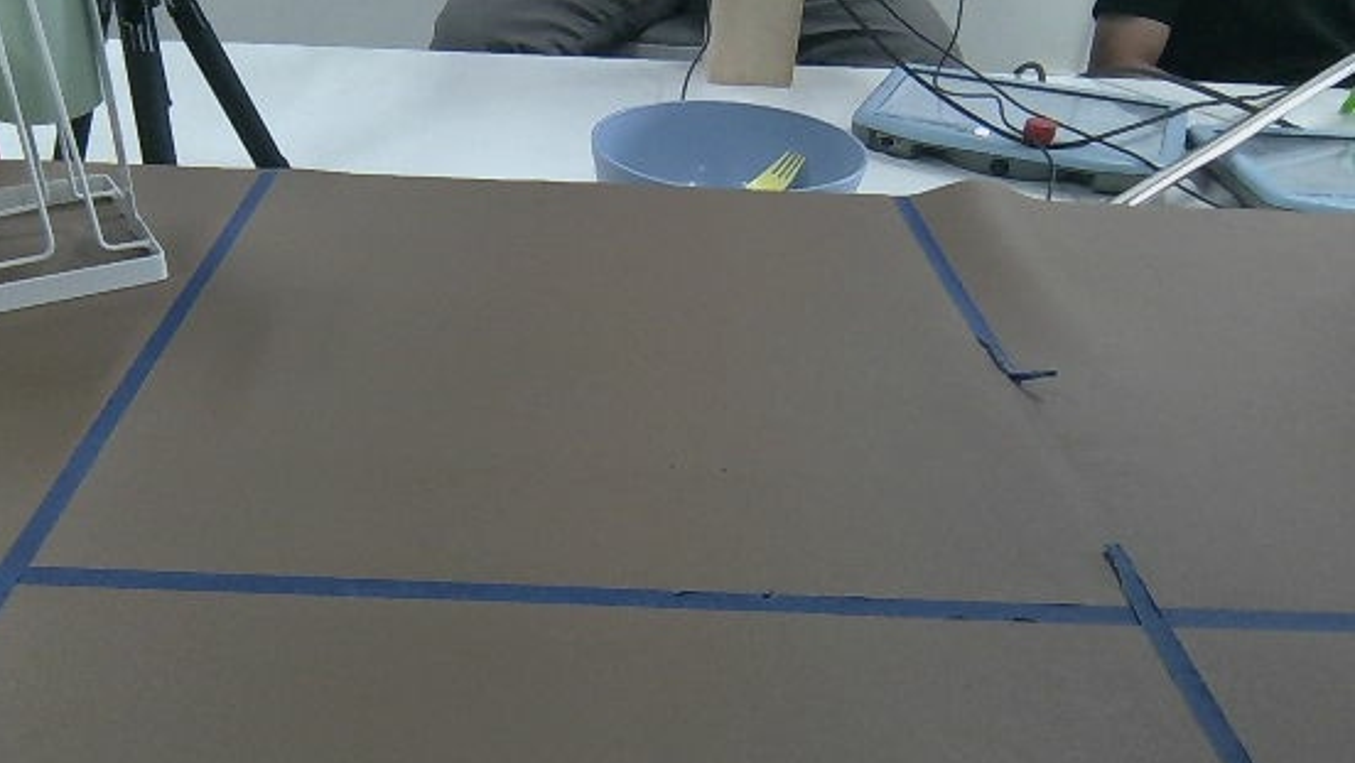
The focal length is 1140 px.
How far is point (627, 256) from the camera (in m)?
0.634
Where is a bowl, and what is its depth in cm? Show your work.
Pixel: (681, 143)
Endpoints: (592, 140), (862, 149)
Size in the image = √((862 − 592)² + (149 − 140)²) = 270 px
Real size ≈ 19.6 cm
Depth = focal length × real size / size in the image = 1140 × 19.6 / 270 = 82.8 cm
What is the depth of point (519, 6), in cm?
139.1
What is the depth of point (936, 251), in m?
0.655
